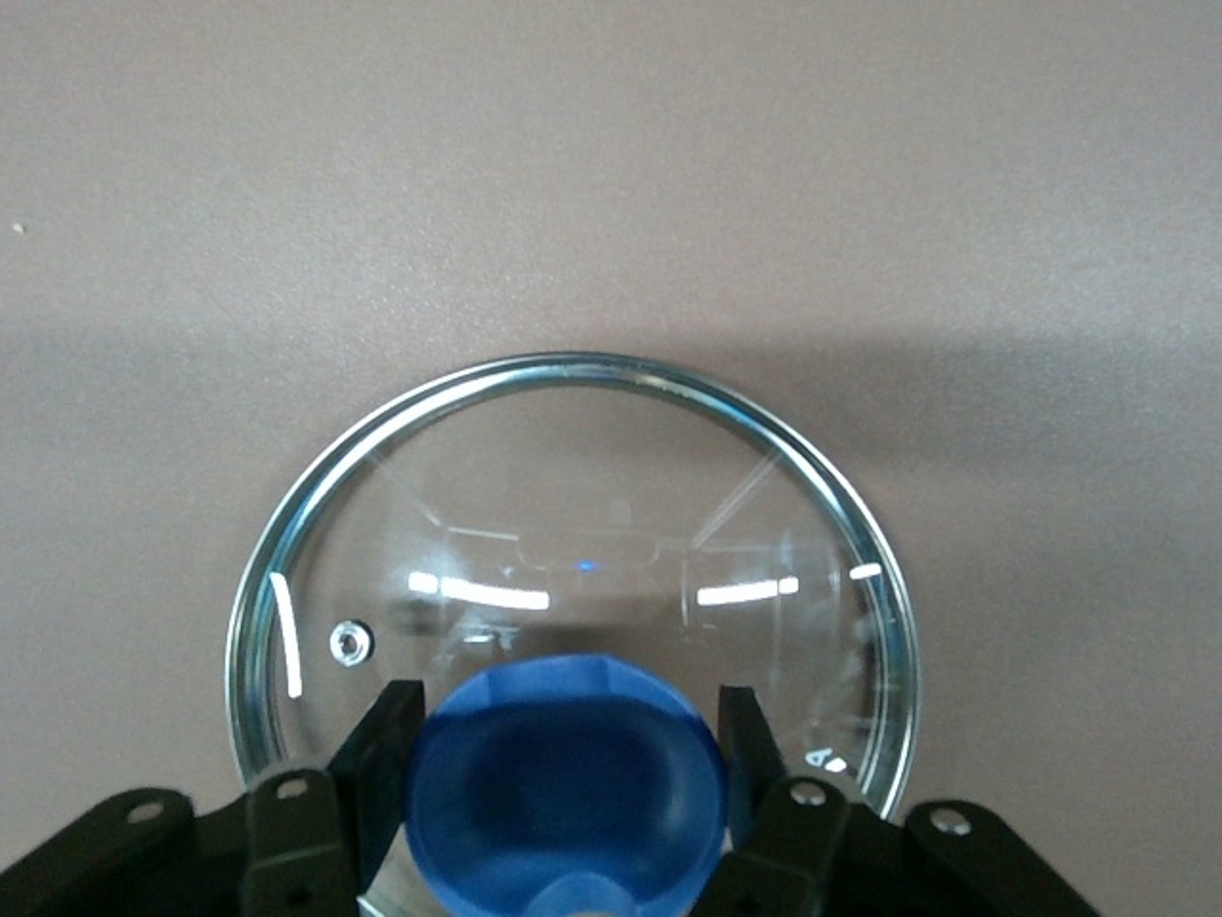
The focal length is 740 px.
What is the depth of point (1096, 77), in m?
0.170
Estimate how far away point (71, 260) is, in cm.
18.6
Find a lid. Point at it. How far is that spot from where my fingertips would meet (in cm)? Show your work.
Where the fingertips would meet: pixel (570, 746), depth: about 16.4 cm
Lid: pixel (548, 505), depth: about 18.3 cm
Ahead = object depth - fingertip depth = 18.3 - 16.4 = 1.9 cm
Right of the fingertips: about -0.6 cm
Down from the fingertips: about -5.3 cm
Total distance = sqrt(ahead^2 + right^2 + down^2) = sqrt(1.9^2 + (-0.6)^2 + (-5.3)^2) = 5.7 cm
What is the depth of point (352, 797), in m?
0.119
